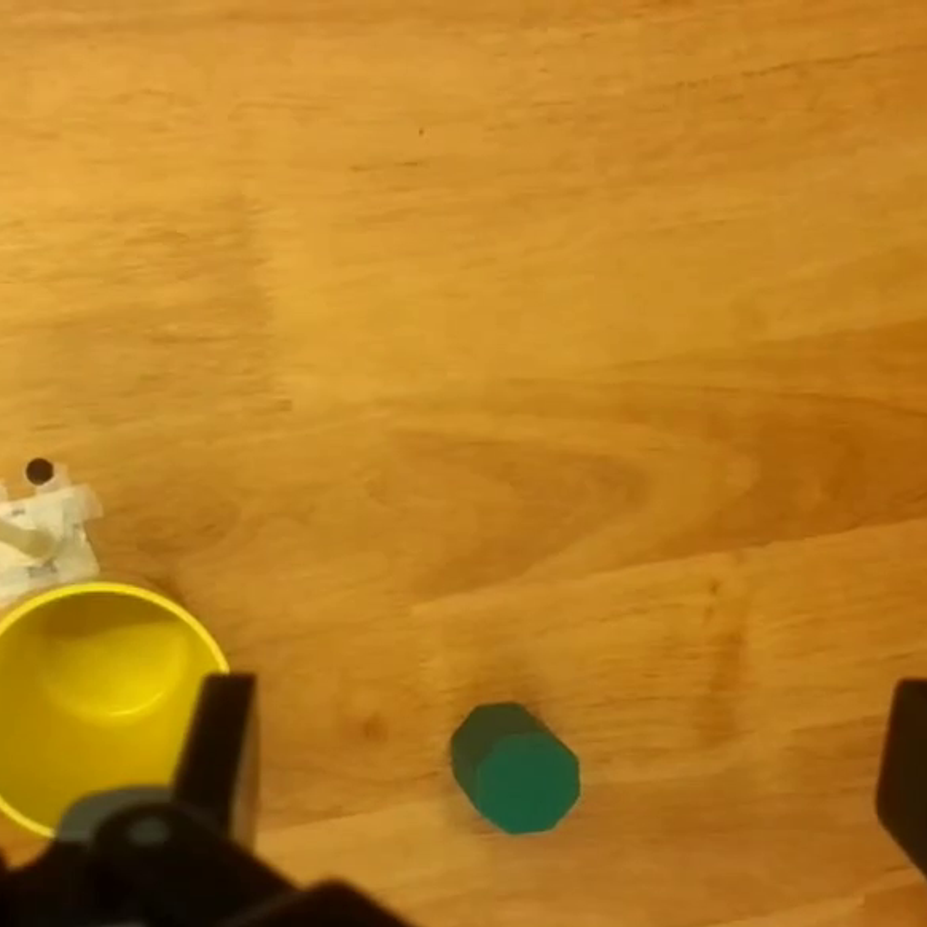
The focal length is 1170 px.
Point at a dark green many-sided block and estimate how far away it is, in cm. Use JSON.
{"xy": [515, 766], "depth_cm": 40.6}
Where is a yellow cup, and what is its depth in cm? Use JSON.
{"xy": [91, 666], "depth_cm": 40.6}
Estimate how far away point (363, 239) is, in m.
0.40
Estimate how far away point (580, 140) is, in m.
0.41
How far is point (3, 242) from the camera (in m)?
0.39
